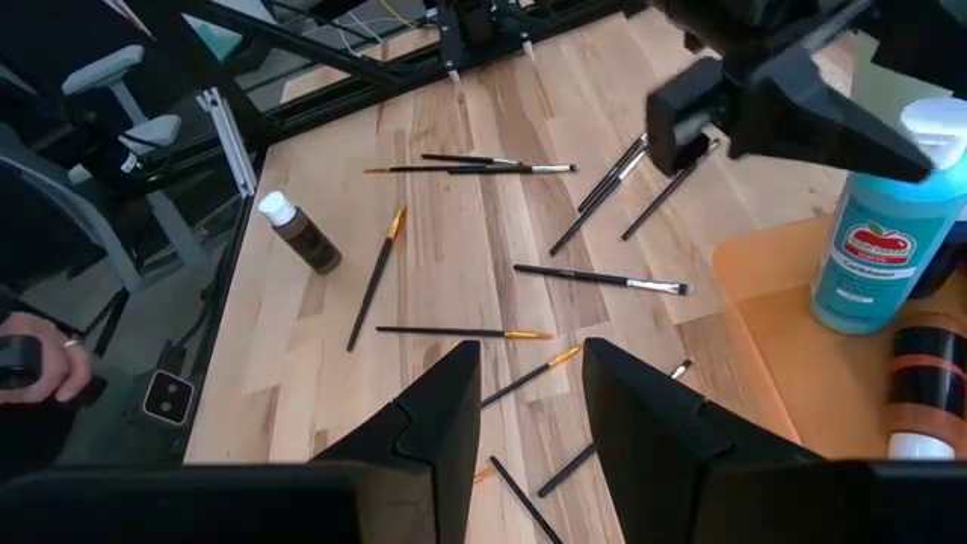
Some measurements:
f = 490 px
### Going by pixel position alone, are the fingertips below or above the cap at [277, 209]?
below

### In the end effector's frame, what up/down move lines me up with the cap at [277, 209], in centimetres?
5.0 centimetres down

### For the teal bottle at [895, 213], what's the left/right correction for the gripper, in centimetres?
18.5 centimetres right

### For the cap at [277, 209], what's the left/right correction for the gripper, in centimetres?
21.5 centimetres left

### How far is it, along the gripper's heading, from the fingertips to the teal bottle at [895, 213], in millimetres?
~137 millimetres

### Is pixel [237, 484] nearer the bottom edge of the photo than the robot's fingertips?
yes

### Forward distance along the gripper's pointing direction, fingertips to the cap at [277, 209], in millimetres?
~354 millimetres

